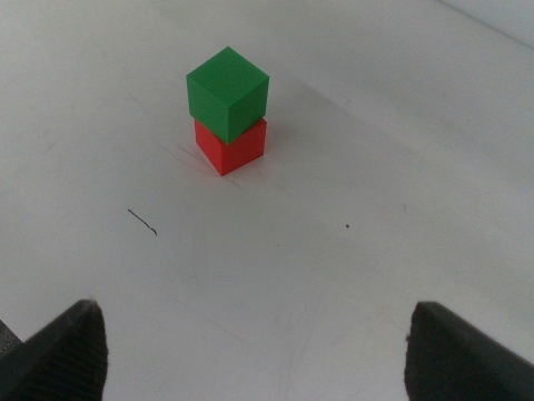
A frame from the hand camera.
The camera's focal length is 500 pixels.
is it lined up with the red cube at [234, 150] within 2 cm or not Answer: no
From where this photo was taken, how far away is the red cube at [234, 150] (cm)? Roughly is fine. Answer: 46 cm
